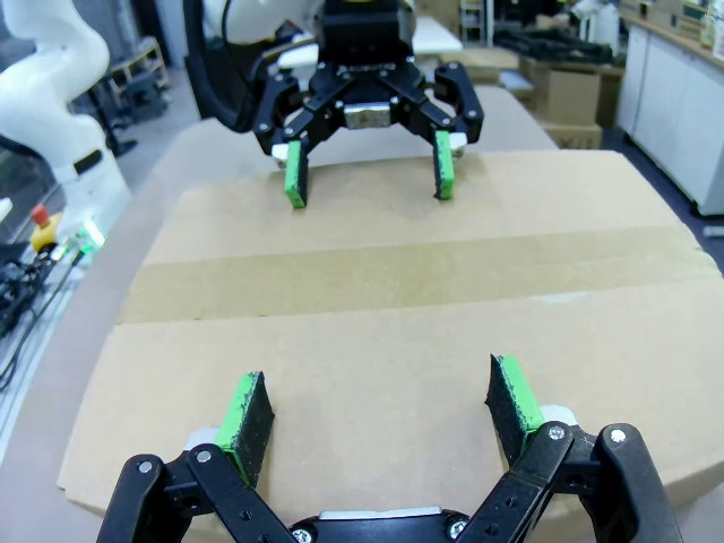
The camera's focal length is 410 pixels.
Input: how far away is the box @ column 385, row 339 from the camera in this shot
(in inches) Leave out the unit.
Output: 6.5
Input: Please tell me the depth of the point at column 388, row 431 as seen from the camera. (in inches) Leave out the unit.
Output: 5.3
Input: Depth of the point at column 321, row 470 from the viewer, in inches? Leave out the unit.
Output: 4.9
